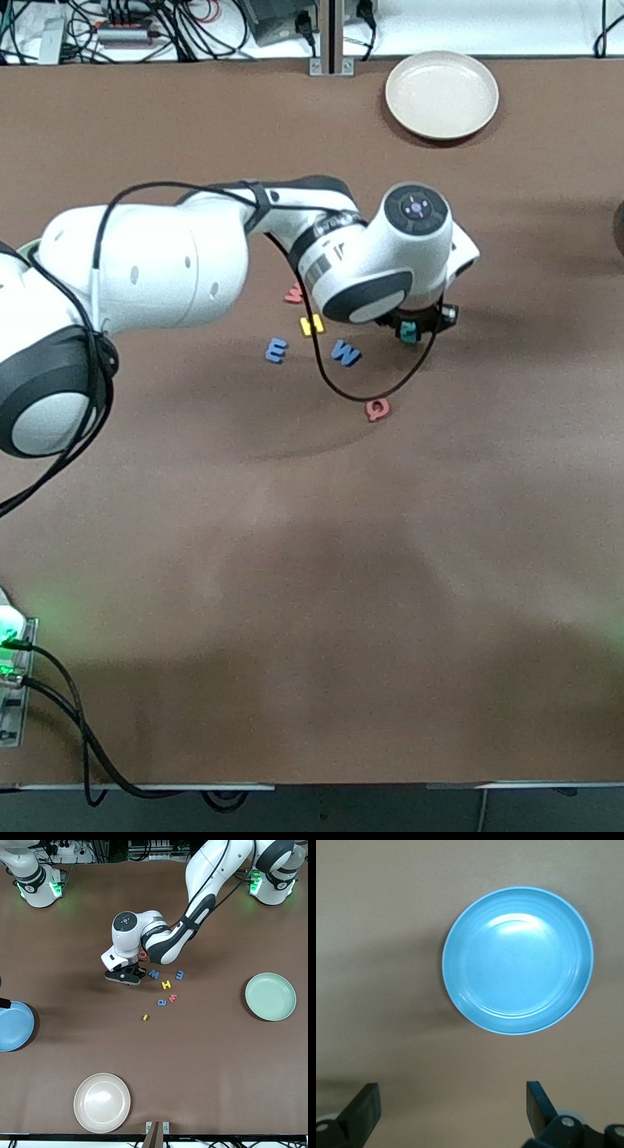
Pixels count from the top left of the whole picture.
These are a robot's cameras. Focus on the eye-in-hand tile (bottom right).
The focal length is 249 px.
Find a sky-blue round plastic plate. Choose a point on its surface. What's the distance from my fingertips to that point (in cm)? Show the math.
Where the fingertips would meet: pixel (453, 1085), depth ~ 16.4 cm
Sky-blue round plastic plate: pixel (518, 960), depth ~ 34.4 cm
Ahead = object depth - fingertip depth = 34.4 - 16.4 = 18.0 cm
Right of the fingertips ~ 7.8 cm
Down from the fingertips ~ -10.7 cm
Total distance = sqrt(ahead**2 + right**2 + down**2) = sqrt(18.0**2 + 7.8**2 + (-10.7)**2) = 22.3 cm
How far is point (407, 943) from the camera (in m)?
0.345
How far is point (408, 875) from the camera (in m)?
0.320
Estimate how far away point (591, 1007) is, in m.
0.364
